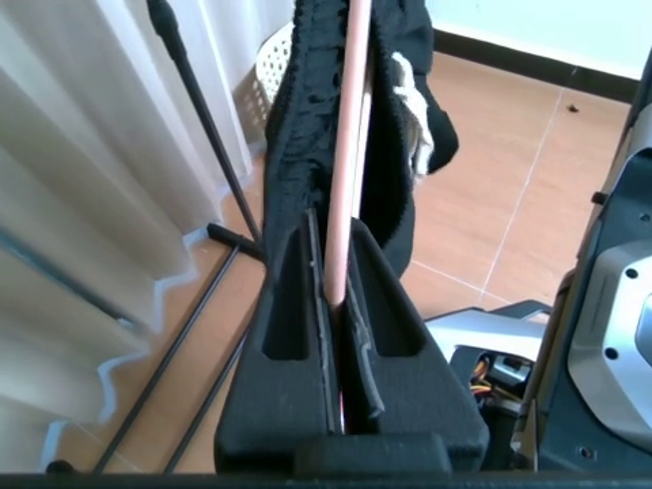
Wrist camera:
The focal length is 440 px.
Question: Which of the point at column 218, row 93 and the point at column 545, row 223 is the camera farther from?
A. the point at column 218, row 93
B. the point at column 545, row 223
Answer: B

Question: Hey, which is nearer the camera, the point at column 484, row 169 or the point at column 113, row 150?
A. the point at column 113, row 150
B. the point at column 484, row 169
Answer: A

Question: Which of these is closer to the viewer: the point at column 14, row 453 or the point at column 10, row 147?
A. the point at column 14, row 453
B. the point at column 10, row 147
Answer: B

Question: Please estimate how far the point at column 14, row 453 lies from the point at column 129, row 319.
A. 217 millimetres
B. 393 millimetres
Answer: B

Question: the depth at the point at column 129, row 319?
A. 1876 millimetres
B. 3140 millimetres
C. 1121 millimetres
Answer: C

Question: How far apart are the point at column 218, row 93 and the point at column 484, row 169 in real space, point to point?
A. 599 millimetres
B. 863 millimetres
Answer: B

